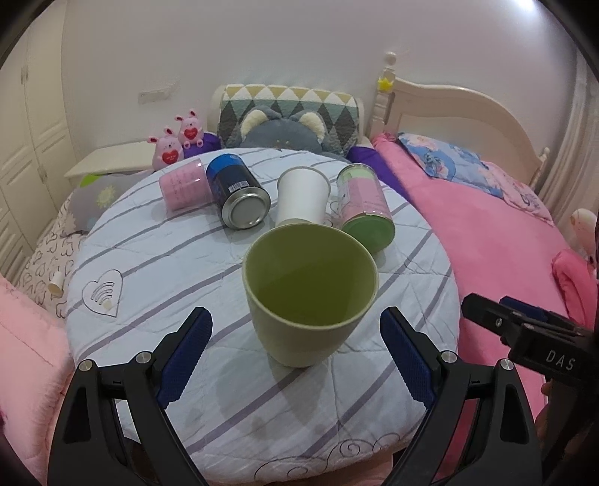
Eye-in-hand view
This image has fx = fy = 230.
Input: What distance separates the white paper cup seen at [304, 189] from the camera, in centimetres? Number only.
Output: 26.7
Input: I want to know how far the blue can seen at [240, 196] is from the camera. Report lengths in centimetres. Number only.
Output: 26.0
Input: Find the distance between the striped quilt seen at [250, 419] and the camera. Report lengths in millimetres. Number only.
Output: 139
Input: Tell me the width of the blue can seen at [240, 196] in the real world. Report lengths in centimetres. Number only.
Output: 5.8
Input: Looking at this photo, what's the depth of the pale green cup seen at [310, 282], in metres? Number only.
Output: 0.181
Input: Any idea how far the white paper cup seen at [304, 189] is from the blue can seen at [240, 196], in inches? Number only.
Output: 3.0
